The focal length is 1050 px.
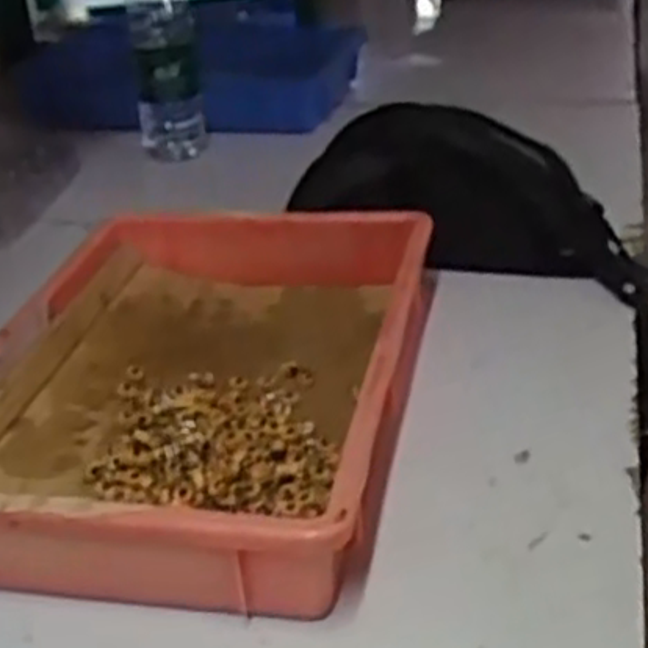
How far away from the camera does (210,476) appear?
544mm

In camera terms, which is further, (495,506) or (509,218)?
(509,218)

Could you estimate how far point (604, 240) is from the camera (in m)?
0.793

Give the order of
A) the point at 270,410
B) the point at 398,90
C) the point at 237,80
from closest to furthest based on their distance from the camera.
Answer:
1. the point at 270,410
2. the point at 237,80
3. the point at 398,90

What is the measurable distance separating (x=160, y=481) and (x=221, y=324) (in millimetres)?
217

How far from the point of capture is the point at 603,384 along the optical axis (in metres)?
0.665

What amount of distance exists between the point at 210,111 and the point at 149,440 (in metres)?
0.610

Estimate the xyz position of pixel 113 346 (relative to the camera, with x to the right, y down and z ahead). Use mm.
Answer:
(-142, 15, 705)

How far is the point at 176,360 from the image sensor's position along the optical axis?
2.367 feet

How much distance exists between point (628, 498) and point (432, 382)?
6.97 inches

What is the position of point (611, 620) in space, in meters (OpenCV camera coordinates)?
(0.129, 0.133, 0.471)

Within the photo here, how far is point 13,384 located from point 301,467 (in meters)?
0.185

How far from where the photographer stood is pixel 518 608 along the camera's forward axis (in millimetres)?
484

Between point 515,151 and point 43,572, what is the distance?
455mm

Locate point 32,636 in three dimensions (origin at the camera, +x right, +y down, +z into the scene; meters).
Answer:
(-0.136, 0.146, 0.477)

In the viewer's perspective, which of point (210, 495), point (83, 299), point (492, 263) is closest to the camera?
point (210, 495)

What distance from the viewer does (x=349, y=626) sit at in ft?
1.552

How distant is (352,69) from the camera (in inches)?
52.26

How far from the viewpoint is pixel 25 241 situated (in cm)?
95.4

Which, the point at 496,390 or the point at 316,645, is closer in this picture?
the point at 316,645

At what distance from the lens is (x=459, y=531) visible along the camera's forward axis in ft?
1.770

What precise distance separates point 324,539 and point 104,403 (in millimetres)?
246

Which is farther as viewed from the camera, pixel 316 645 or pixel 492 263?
pixel 492 263
